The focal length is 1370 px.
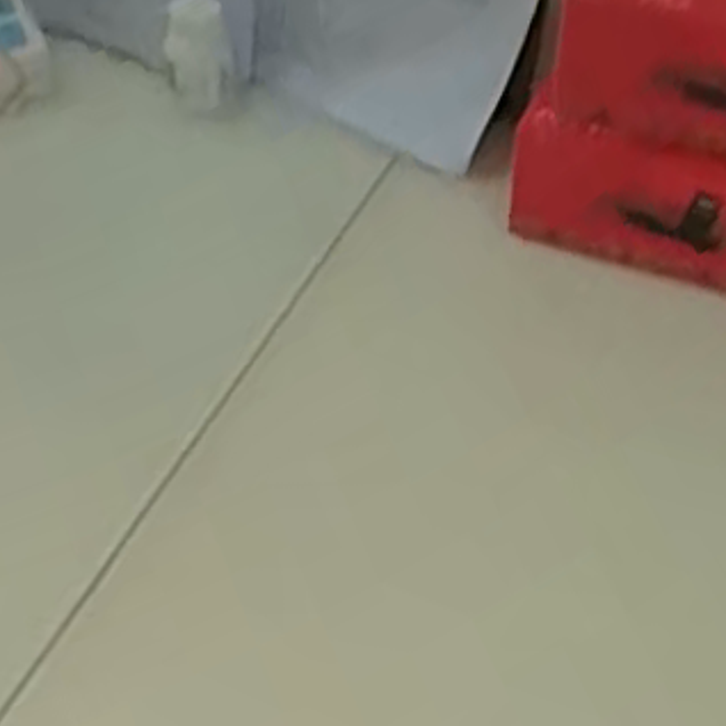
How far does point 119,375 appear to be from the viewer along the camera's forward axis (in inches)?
41.83

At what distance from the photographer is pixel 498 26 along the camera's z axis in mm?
913

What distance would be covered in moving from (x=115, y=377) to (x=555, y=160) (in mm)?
440

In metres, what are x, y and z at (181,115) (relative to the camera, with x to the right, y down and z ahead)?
(-0.124, -0.169, 0.928)

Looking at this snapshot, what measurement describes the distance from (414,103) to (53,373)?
0.362 m

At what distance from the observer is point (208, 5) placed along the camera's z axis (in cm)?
87.3

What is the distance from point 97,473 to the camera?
116.4 cm

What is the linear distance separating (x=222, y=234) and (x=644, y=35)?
0.375 meters

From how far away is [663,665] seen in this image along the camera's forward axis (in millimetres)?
820

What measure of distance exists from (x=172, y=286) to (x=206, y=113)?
0.138m

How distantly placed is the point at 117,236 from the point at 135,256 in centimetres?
2.3

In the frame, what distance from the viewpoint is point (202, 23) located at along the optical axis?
87.8 centimetres

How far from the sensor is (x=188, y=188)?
94.6 cm

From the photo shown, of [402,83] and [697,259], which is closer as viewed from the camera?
[697,259]

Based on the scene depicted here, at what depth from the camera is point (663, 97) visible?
72.0 cm

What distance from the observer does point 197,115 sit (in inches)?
36.34

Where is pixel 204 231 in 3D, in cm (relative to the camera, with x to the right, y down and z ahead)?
(-11.3, -9.4, 97.2)

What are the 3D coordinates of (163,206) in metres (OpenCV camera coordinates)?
(-0.139, -0.109, 0.948)

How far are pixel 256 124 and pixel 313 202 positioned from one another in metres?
0.071
